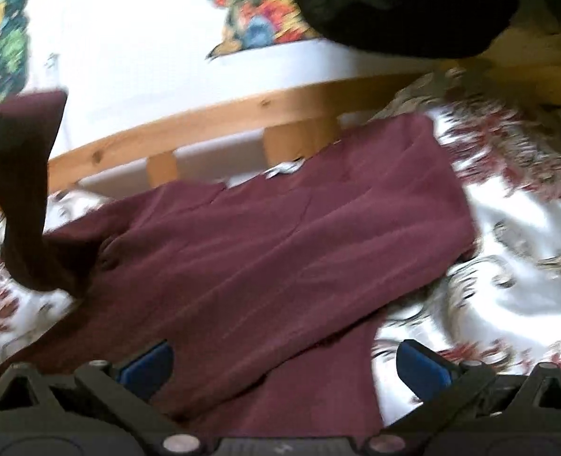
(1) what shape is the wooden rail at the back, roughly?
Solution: long and straight, like a beam
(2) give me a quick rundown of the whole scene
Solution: A large piece of maroon fabric is spread over a shiny, patterned bed cover, with part of it raised at the left. Behind it are a wooden rail and a pale wall with colourful decorations. Dark gripper parts with blue pads show along the bottom edge.
(3) nearer the camera? the floral satin bedspread located at (541, 261) or the spot at pixel (242, 118)
Solution: That would be the floral satin bedspread located at (541, 261).
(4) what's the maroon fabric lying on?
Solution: the shiny patterned bed cover
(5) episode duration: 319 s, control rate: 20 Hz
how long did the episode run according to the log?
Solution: The episode ran for 319 s.
